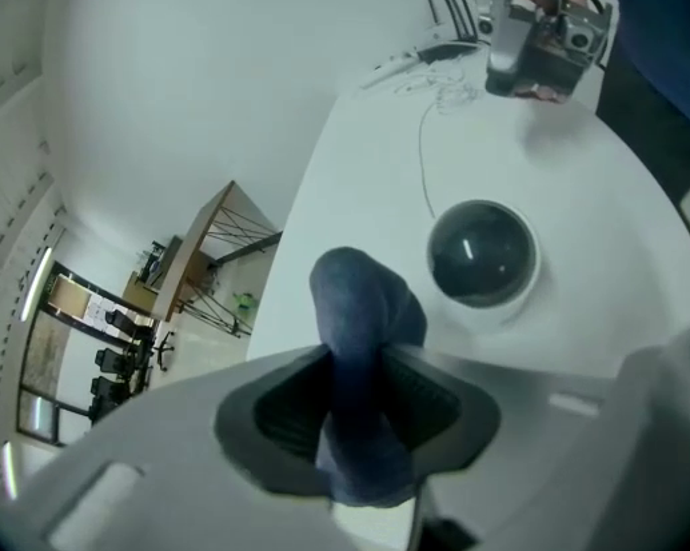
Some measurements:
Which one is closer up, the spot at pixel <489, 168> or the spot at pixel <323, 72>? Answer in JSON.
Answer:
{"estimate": "spot at pixel <489, 168>"}
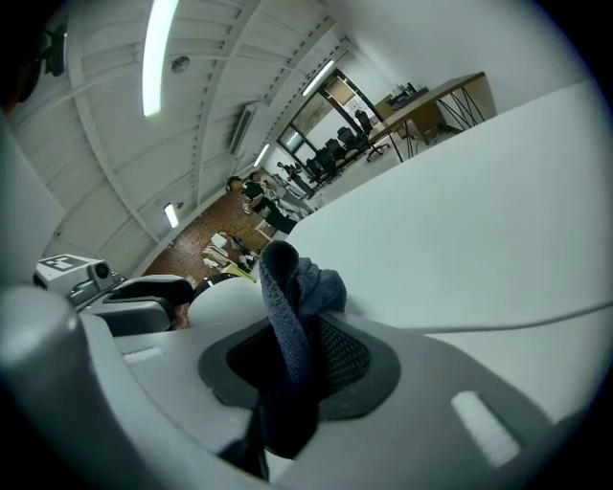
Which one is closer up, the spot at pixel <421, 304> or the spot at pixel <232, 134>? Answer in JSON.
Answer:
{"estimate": "spot at pixel <421, 304>"}
